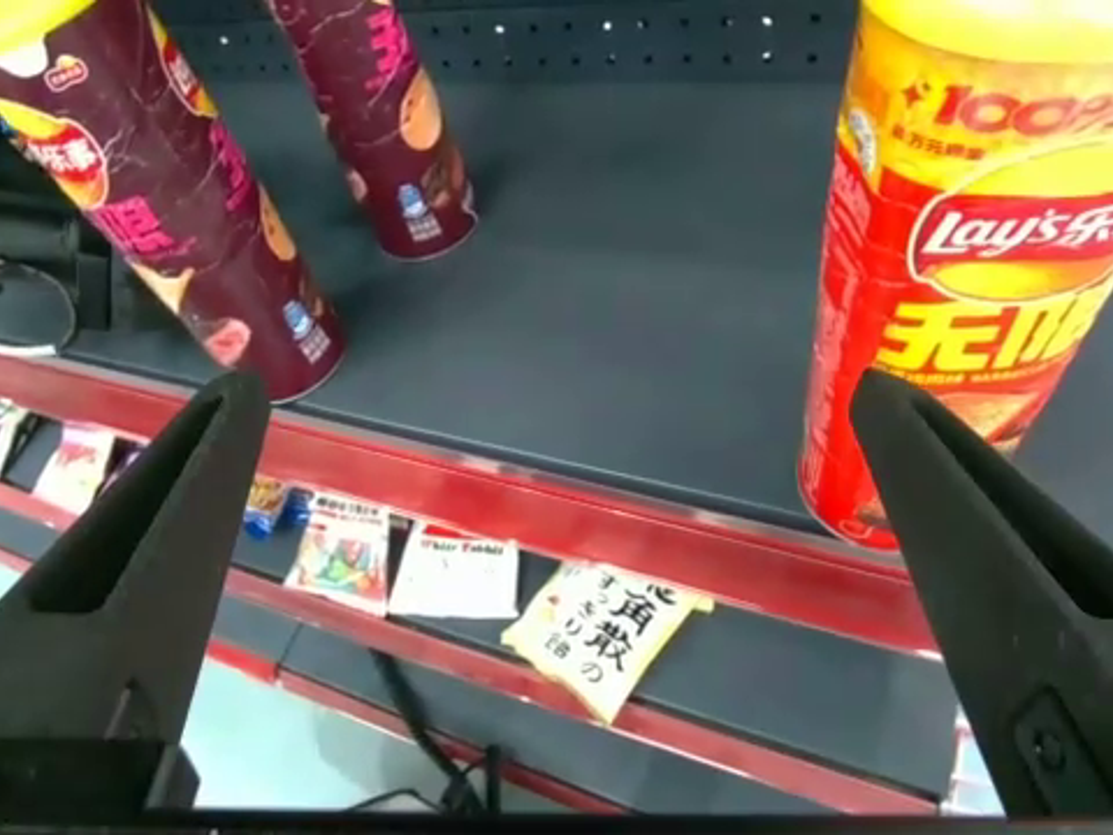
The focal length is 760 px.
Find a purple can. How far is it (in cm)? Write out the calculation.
Pixel: (374, 91)
Edge pixels: (330, 138), (434, 91)
Span in the image = √((434 − 330)² + (138 − 91)²) = 114 px
Real span ≈ 5.6 cm
Depth = focal length × real span ÷ span in the image = 760 × 5.6 ÷ 114 = 37.3 cm
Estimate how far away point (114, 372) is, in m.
0.45
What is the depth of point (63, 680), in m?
0.07
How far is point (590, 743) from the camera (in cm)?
102.9
